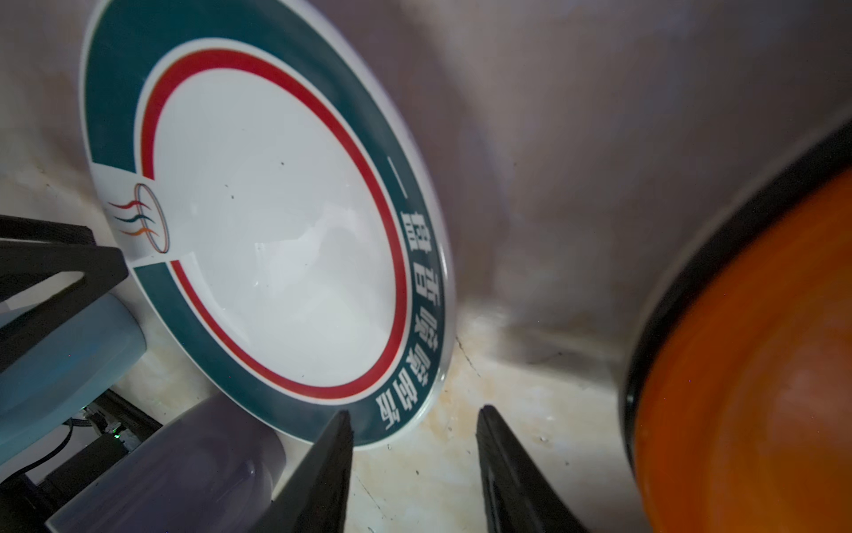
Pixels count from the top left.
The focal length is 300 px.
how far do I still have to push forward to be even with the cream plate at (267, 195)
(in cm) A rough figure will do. 5 cm
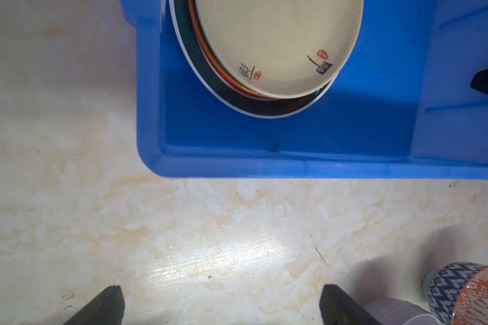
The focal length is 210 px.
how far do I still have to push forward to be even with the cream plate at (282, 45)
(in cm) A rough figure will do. 13 cm
